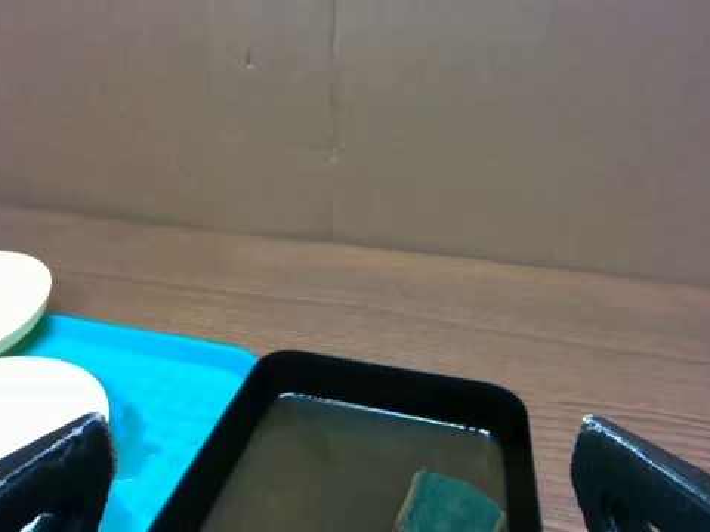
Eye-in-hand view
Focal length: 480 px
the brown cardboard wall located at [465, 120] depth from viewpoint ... 544 mm.
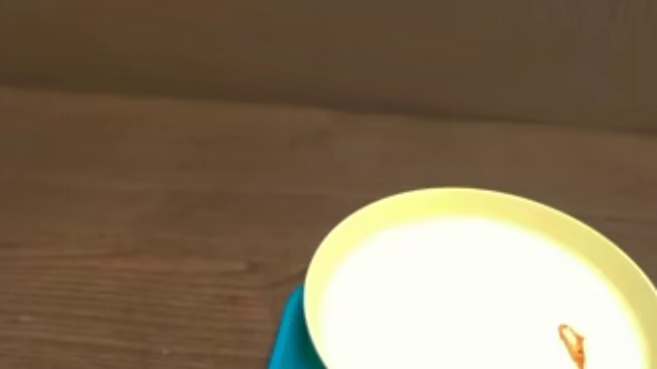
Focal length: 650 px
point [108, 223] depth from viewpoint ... 430 mm.
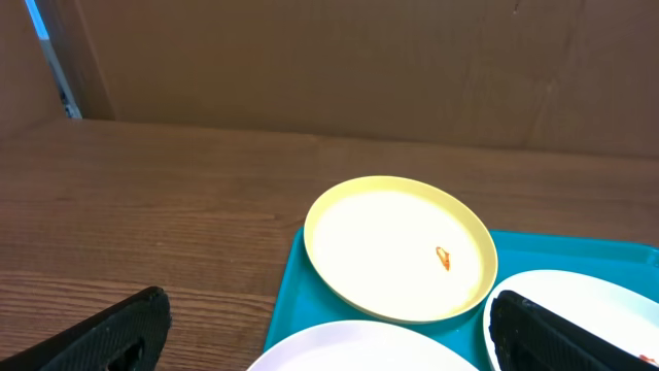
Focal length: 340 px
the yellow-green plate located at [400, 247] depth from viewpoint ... 346 mm.
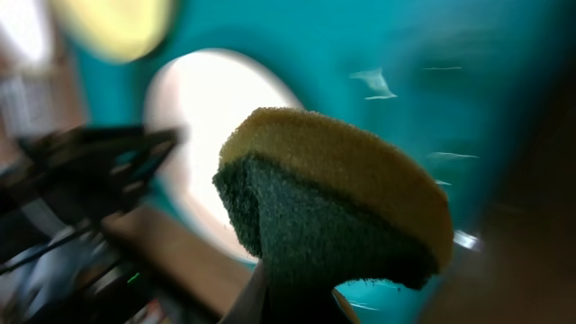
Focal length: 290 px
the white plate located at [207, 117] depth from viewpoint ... 257 mm.
